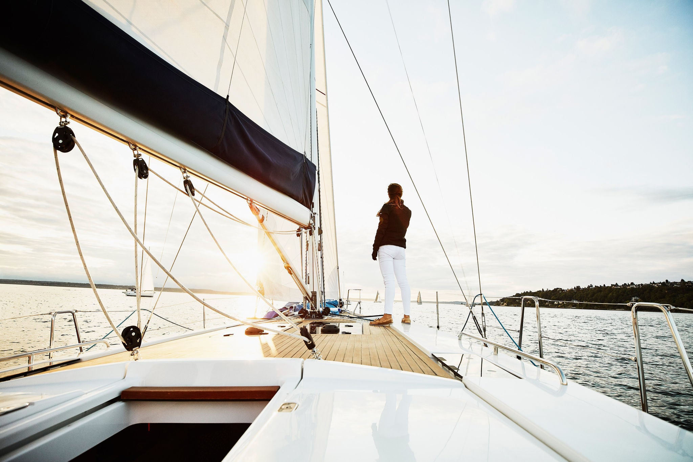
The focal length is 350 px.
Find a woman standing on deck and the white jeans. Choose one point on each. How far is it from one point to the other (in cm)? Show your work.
Woman standing on deck: pixel (393, 252), depth ≈ 428.1 cm
White jeans: pixel (393, 271), depth ≈ 430.9 cm
Offset in the image plane ≈ 24.2 cm
Depth offset = 430.9 − 428.1 = 2.8 cm
Total distance = √(offset in the image plane² + depth offset²) = √(24.2² + 2.8²) = 24.4 cm
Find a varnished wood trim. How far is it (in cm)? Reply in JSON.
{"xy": [199, 393], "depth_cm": 185.0}
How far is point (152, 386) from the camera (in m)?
1.90
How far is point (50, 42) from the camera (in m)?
1.49
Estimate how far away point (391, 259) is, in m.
4.30
